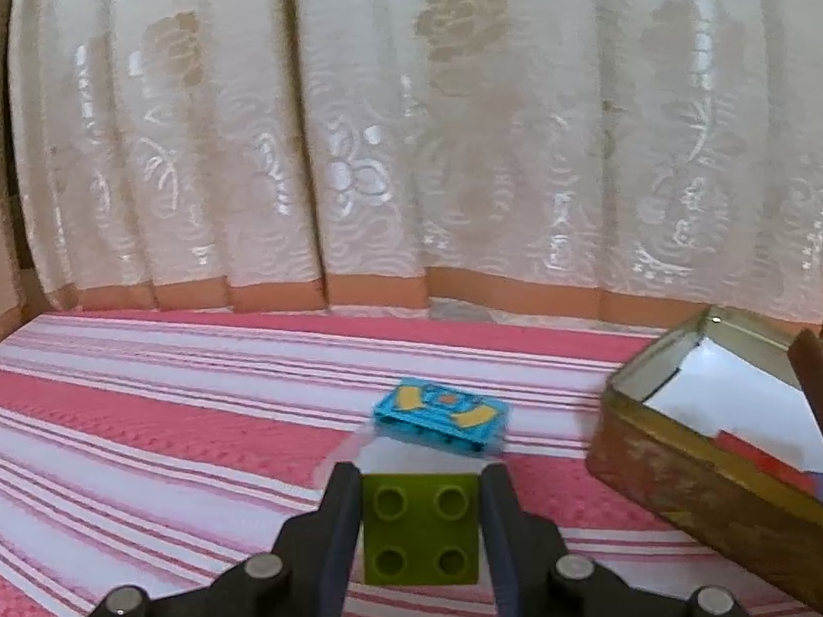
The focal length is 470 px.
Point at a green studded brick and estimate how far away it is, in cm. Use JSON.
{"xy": [421, 531], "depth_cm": 11.6}
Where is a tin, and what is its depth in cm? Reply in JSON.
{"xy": [703, 511], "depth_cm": 18.6}
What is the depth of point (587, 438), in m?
0.270
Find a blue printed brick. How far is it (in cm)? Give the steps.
Position in the image: (441, 423)
Edges: (378, 402), (504, 431)
Apparent size = √((504 - 378)² + (431 - 402)²) = 129 px
Physical size ≈ 6.7 cm
Depth = focal length · physical size / apparent size = 470 · 6.7 / 129 = 24.4 cm
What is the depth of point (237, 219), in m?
0.385
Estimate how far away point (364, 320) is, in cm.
41.3
